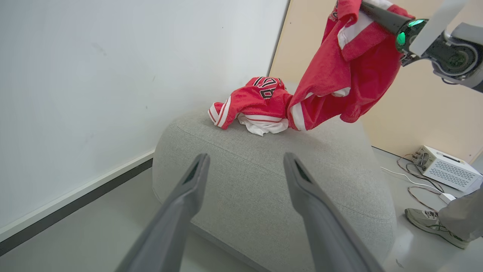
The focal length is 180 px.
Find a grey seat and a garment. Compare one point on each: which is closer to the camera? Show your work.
Grey seat: at (247, 219), depth ~ 37.2 cm
Garment: at (354, 65), depth ~ 31.1 cm
Comparison: 31.1 < 37.2
Closer: garment
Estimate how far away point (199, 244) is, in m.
0.521
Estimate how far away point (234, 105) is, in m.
0.397
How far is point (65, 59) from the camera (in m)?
0.358
